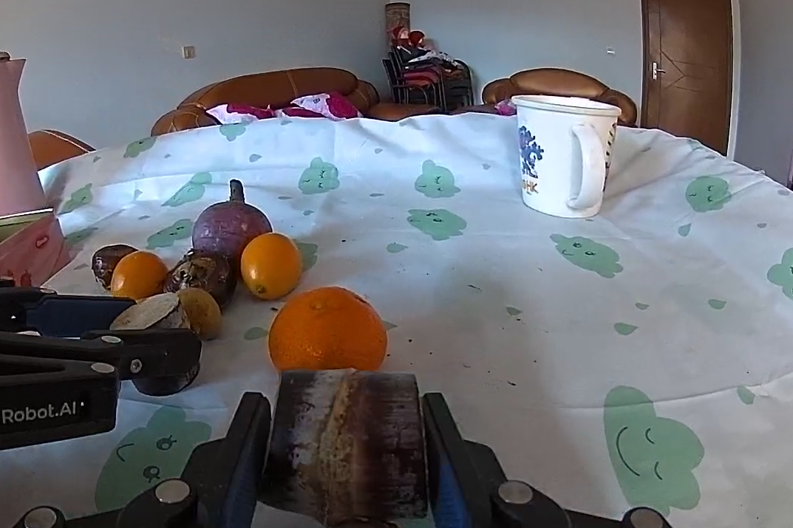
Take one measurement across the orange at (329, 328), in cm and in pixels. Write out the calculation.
True span ≈ 4.7 cm
Opposite edges: (270, 329), (385, 328)
Span in the image = √((385 - 270)² + (329 - 328)²) = 115 px
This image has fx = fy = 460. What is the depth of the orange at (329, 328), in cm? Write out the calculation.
Distance = focal length × true span / span in the image = 460 × 4.7 / 115 = 18.8 cm
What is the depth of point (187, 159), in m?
0.508
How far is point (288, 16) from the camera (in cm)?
322.1
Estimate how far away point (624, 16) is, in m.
2.858
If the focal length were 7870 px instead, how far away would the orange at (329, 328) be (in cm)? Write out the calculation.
Distance = focal length × true span / span in the image = 7870 × 4.7 / 115 = 321.6 cm
